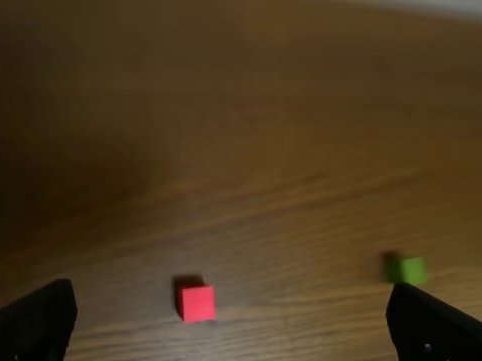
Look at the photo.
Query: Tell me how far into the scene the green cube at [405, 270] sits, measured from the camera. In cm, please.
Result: 33.0 cm
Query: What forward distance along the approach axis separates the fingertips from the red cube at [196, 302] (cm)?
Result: 12.1 cm
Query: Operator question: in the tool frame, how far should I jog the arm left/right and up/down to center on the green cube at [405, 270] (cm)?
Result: right 17.0 cm, down 15.5 cm
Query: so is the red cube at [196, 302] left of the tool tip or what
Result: yes
